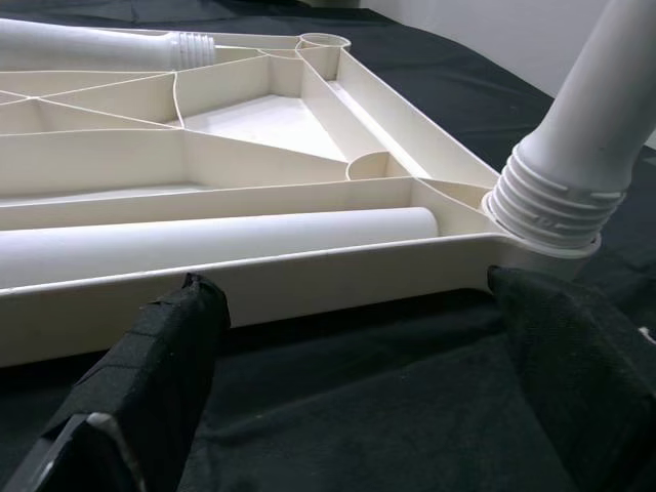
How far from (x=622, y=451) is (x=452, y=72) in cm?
53.1

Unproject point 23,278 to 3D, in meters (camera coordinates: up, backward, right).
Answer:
(-0.012, -0.144, -0.106)

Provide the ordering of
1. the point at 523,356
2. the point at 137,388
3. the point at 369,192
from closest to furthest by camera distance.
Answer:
1. the point at 137,388
2. the point at 523,356
3. the point at 369,192

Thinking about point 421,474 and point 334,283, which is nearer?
point 421,474

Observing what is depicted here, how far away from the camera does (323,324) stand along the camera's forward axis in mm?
181

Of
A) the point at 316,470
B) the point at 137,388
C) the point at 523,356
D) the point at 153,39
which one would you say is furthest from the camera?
the point at 153,39

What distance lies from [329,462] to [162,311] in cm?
8.7

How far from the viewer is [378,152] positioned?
24.6 centimetres

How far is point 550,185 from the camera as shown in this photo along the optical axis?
0.169 m

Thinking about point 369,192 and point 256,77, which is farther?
point 256,77

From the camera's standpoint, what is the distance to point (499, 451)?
0.141m

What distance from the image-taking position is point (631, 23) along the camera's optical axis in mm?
139

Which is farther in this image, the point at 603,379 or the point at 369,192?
the point at 369,192

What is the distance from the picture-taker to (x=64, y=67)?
306 millimetres

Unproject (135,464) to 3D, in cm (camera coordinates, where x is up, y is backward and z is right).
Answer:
(-3.2, -6.1, -2.8)

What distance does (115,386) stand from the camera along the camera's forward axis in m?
0.060

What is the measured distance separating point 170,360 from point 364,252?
102 millimetres

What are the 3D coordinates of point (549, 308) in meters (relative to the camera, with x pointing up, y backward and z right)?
(-0.012, -0.080, 0.042)

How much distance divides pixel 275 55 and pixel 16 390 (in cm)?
31.6

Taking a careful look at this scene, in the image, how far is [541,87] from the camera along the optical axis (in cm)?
54.7

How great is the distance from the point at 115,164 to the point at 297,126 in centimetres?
14.7

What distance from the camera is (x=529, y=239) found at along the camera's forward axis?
182 mm

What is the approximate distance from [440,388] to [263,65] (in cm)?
31.1
